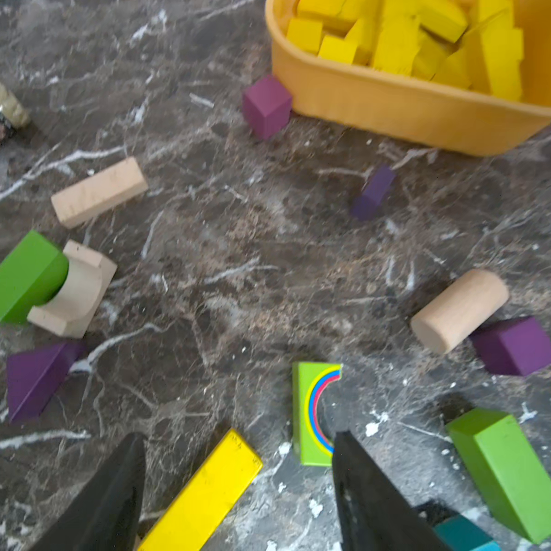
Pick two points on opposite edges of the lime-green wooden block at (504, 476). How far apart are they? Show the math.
Physical span ≈ 4.0 cm
Edge pixels: (480, 491), (537, 457)
Apparent span = sqrt((537 - 480)^2 + (491 - 457)^2) = 66 px
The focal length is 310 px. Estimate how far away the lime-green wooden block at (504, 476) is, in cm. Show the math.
Depth = focal length * physical span / apparent span = 310 * 4.0 / 66 = 18.8 cm
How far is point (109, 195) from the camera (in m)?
0.253
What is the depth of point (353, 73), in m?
0.213
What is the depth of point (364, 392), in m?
0.226
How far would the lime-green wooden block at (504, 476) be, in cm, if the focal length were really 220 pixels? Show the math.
Depth = focal length * physical span / apparent span = 220 * 4.0 / 66 = 13.3 cm
